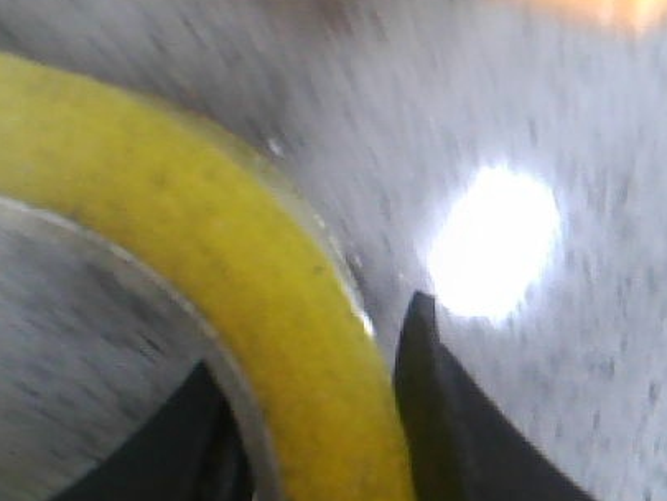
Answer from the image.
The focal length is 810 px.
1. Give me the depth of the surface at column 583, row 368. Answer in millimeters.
176 millimeters
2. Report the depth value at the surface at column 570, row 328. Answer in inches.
6.9 inches
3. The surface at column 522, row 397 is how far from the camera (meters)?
0.177 meters
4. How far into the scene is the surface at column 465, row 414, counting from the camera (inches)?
3.6 inches
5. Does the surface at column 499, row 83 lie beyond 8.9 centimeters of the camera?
Yes
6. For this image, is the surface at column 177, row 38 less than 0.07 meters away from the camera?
No
